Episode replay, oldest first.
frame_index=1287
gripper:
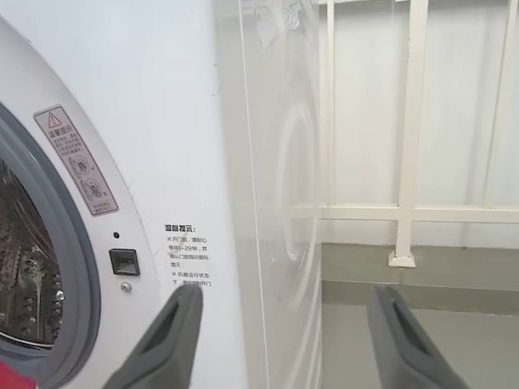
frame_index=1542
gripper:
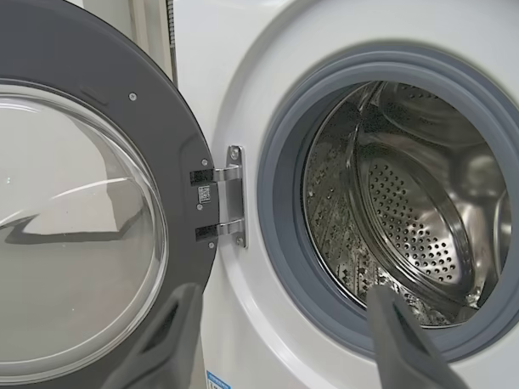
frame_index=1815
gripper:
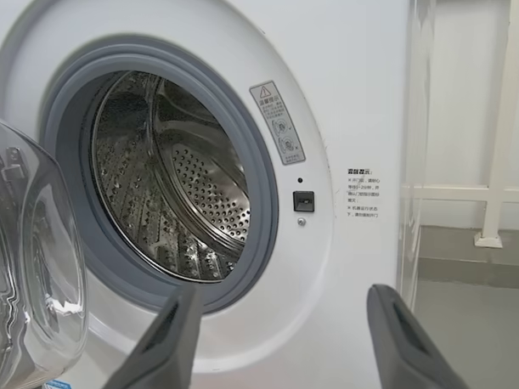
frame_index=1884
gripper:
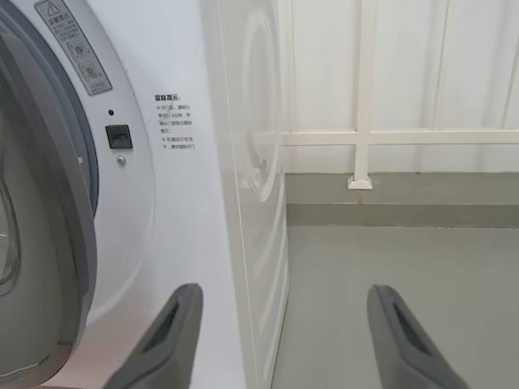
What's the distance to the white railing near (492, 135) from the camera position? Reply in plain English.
From where the picture was taken, the white railing near (492, 135) is about 1.275 meters away.
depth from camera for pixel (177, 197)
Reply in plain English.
Pixel (177, 197) lies at roughly 0.404 meters from the camera.
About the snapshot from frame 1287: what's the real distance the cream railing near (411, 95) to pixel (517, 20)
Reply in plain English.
The segment joining the cream railing near (411, 95) and pixel (517, 20) has a length of 0.343 meters.
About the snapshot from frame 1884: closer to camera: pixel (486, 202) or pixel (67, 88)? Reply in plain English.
Pixel (486, 202) and pixel (67, 88) differ in depth, and the closer of them is pixel (67, 88).
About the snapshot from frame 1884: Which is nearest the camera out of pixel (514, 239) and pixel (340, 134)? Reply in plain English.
From the camera's viewpoint, the closer of pixel (514, 239) and pixel (340, 134) is pixel (514, 239).
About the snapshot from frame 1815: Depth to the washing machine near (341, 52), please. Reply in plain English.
The washing machine near (341, 52) has a depth from the camera of 0.375 meters.
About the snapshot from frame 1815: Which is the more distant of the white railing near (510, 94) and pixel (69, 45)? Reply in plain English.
In terms of distance to the camera, between the white railing near (510, 94) and pixel (69, 45) the larger belongs to the white railing near (510, 94).
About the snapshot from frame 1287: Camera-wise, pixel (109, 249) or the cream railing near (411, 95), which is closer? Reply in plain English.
Between the cream railing near (411, 95) and pixel (109, 249), the nearer to the camera turns out to be pixel (109, 249).
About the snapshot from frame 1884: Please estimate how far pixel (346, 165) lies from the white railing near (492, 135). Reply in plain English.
The distance from pixel (346, 165) to the white railing near (492, 135) is 0.451 meters.
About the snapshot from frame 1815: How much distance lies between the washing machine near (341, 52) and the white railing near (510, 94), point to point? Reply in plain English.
Measured point to point, the washing machine near (341, 52) and the white railing near (510, 94) are 0.968 meters apart.
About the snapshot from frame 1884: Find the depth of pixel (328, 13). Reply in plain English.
From where the picture was taken, pixel (328, 13) is about 1.326 meters away.
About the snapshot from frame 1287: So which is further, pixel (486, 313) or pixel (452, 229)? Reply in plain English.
When pixel (486, 313) and pixel (452, 229) are compared by camera distance, the farther is pixel (452, 229).
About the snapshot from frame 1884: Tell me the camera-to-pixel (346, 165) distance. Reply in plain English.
Relative to the camera, pixel (346, 165) sits at a depth of 1.457 meters.
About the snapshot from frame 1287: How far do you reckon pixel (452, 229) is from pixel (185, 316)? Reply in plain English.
The distance of pixel (452, 229) from pixel (185, 316) is about 1.386 meters.
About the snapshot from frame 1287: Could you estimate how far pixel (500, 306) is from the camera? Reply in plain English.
The camera sees pixel (500, 306) at a depth of 1.058 meters.
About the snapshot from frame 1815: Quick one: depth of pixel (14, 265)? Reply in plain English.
Pixel (14, 265) appears at a camera distance of 0.330 meters.
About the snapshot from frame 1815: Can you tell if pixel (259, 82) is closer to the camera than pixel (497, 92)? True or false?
True.
